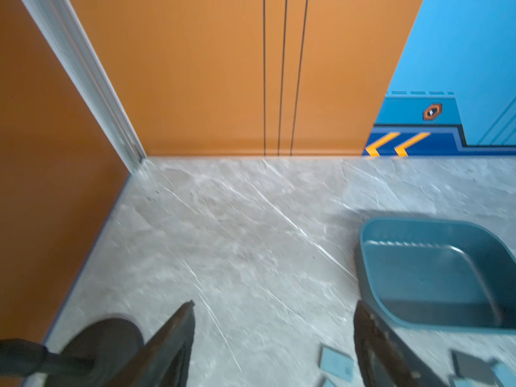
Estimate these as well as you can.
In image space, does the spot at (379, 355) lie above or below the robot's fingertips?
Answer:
Below
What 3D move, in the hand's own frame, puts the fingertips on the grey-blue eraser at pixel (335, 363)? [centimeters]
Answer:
8.4 cm right, 25.4 cm down, 10.7 cm forward
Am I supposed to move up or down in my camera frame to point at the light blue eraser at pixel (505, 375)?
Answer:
Down
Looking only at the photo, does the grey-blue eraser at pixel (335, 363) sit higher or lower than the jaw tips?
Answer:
Lower
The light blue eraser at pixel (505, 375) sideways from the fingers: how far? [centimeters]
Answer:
31.4 cm right
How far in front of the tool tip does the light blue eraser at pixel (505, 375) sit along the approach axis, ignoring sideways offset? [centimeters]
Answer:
About 9.5 cm
